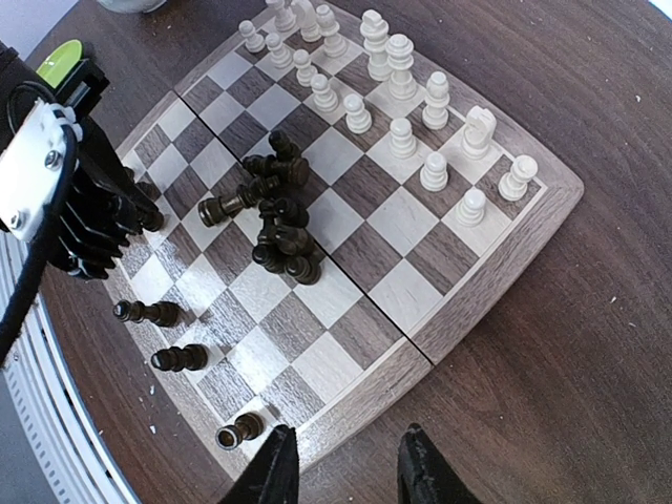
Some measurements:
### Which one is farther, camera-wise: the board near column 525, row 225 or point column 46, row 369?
point column 46, row 369

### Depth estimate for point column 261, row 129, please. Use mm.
230mm

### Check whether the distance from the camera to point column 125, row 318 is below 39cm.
yes

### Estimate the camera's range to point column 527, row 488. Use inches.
6.8in

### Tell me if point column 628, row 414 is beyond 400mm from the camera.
no

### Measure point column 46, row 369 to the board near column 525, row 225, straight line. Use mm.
433mm

